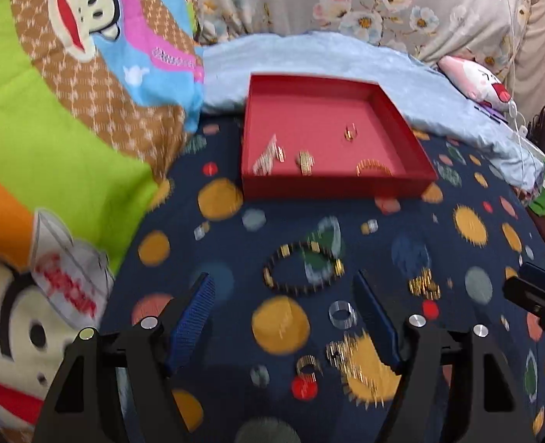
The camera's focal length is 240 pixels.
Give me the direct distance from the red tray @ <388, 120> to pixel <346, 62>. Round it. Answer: ~51 cm
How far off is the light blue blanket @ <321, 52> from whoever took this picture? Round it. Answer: About 76 cm.
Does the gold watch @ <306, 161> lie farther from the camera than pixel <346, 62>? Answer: No
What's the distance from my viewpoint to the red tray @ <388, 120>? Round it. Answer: About 35 cm from the camera.
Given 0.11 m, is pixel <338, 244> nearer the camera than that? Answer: No
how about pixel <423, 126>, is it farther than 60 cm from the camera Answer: No
